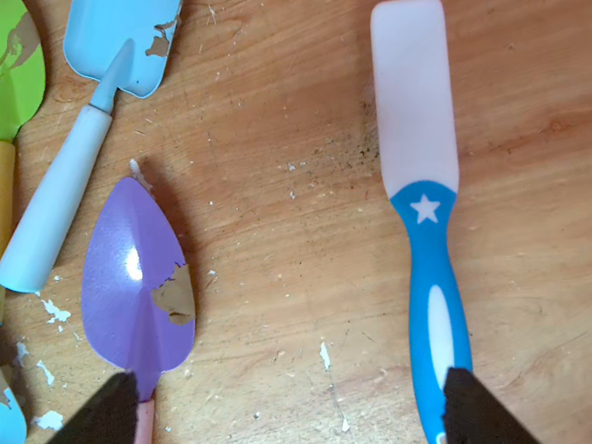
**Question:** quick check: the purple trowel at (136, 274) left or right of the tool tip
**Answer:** Left.

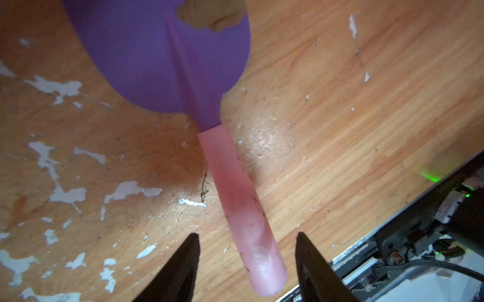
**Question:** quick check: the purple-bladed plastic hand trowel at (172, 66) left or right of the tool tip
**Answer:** Left.

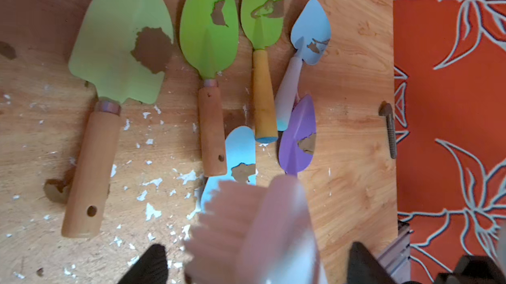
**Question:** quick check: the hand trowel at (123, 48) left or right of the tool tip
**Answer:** Left.

